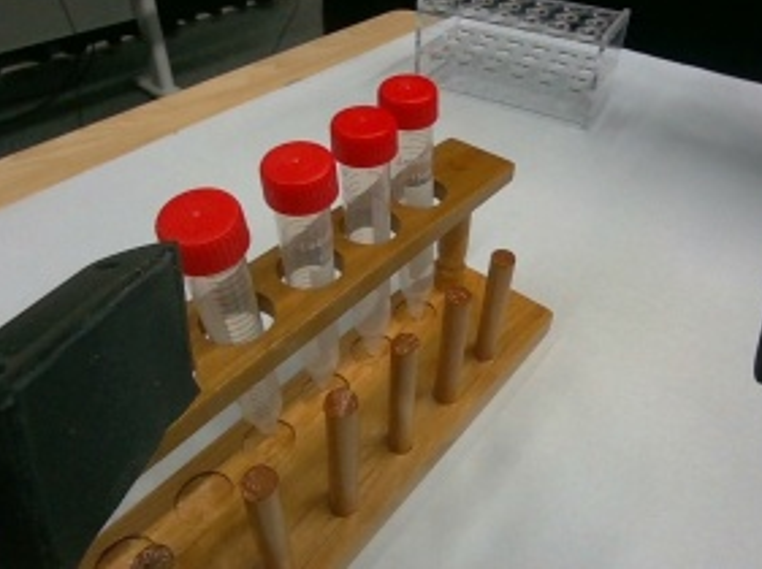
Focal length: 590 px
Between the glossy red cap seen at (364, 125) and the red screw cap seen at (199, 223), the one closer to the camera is the red screw cap.
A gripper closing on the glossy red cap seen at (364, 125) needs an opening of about 20mm.
